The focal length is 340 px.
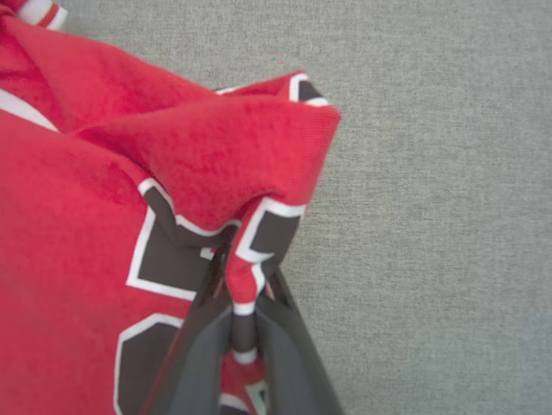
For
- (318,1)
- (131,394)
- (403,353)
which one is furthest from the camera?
(318,1)

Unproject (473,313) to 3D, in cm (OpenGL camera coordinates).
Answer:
(8.8, -4.8, -16.2)

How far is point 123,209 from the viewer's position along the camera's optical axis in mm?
110

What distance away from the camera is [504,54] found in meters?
0.183

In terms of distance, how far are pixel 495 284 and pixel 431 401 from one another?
0.198ft

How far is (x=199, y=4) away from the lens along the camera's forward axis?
0.172 metres

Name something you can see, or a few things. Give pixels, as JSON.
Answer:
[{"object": "garment", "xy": [29, 217]}]

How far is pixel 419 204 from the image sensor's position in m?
0.165

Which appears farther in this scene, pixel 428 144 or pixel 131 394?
pixel 428 144

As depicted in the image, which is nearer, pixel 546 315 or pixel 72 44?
pixel 72 44

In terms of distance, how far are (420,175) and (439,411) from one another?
0.106 metres

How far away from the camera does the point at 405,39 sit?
0.179 metres

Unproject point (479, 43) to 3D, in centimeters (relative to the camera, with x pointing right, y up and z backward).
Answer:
(10.0, 8.0, -18.3)

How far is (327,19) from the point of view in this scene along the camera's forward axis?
177 millimetres

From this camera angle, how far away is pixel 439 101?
6.86 inches

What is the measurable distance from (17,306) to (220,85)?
0.425 feet

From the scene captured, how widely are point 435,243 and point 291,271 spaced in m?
0.066

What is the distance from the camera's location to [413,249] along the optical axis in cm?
16.3
